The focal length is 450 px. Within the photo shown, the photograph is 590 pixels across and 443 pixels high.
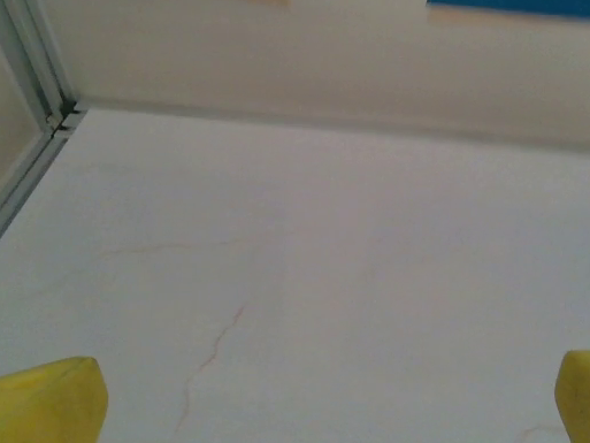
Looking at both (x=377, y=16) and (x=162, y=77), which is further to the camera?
(x=162, y=77)

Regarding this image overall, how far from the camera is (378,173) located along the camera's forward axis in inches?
17.41

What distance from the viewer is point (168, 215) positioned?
15.66 inches

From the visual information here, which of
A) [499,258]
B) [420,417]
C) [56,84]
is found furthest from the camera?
[56,84]

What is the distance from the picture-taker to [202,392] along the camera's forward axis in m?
0.301

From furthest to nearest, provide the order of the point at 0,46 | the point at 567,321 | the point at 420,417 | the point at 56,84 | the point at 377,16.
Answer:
the point at 56,84, the point at 0,46, the point at 377,16, the point at 567,321, the point at 420,417

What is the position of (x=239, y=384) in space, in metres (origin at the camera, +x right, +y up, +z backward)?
(-0.036, -0.108, -0.305)

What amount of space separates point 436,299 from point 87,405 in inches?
11.85

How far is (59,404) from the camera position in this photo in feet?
0.276

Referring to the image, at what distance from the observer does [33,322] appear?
1.083 feet

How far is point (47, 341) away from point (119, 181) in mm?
157

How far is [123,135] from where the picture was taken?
0.464m

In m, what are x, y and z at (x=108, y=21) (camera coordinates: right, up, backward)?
(-0.188, 0.203, -0.460)

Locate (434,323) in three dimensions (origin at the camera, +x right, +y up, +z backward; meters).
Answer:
(0.105, -0.077, -0.338)

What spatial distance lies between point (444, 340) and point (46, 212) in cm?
34.3

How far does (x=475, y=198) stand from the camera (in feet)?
1.393

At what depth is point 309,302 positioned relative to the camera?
0.347 meters

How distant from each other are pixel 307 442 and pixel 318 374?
0.044 m

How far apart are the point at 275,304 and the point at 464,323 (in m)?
0.144

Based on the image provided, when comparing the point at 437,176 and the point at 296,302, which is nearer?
the point at 296,302

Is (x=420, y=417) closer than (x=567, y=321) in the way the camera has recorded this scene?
Yes

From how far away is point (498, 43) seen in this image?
424 millimetres

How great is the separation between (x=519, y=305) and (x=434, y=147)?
0.191 meters
